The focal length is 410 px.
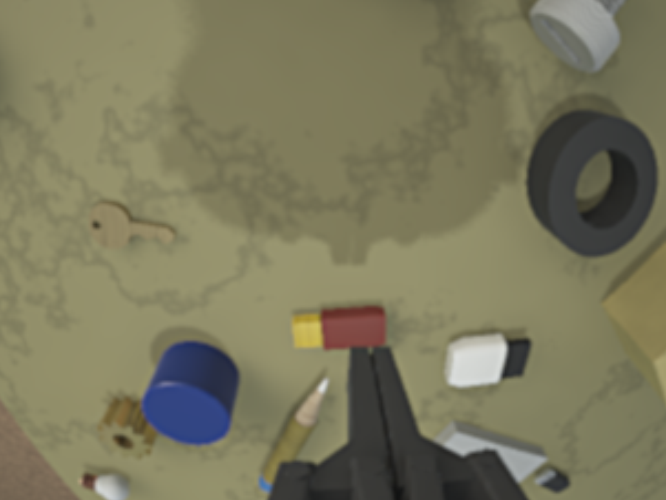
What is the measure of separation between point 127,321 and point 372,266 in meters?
0.115

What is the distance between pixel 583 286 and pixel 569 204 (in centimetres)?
6.0

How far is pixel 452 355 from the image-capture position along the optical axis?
176mm

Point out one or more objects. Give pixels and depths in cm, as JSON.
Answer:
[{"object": "cylinder", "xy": [193, 392], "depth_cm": 15.3}, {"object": "plug", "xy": [341, 328], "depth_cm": 16.6}, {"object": "marker", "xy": [295, 434], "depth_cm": 18.9}, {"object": "key", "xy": [122, 226], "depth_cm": 15.0}, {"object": "gear", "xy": [127, 423], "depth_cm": 17.9}, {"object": "bolt", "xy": [585, 14], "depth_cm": 9.8}]

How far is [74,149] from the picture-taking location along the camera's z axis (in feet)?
0.454

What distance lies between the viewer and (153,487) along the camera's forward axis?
23.3 cm

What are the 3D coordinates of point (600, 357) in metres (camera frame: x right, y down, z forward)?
(0.151, 0.057, 0.193)

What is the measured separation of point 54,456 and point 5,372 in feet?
0.270

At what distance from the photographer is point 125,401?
0.620 ft

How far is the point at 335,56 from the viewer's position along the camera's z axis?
13.1 cm

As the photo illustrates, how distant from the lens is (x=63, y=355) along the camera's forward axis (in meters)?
0.181

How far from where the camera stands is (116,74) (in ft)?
0.420

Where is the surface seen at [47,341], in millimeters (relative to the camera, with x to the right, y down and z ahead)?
(-150, 47, 178)

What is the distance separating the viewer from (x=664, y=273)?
0.154m

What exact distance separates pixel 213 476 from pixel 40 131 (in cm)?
21.7
